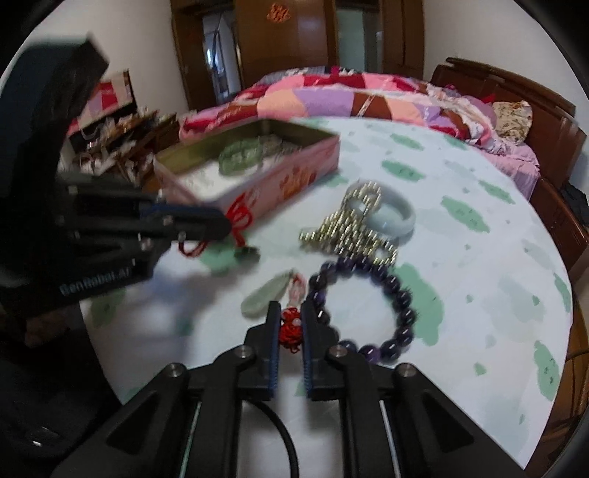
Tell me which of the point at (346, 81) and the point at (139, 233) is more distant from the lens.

My answer is the point at (346, 81).

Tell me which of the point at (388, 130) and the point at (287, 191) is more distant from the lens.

My answer is the point at (388, 130).

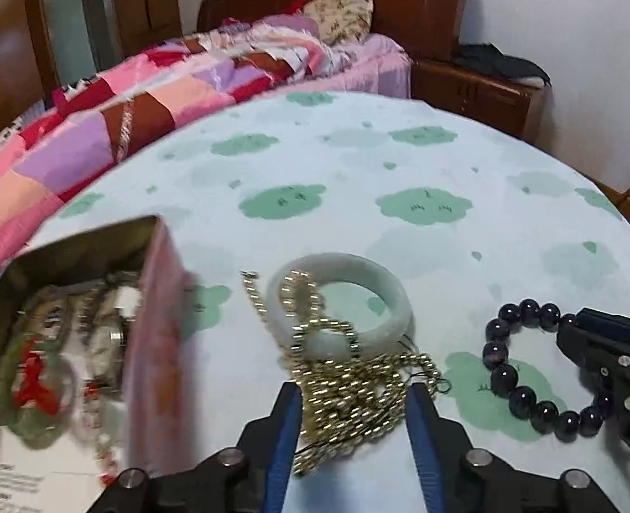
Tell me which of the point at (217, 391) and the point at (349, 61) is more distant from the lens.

My answer is the point at (349, 61).

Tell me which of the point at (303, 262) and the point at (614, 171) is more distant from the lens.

My answer is the point at (614, 171).

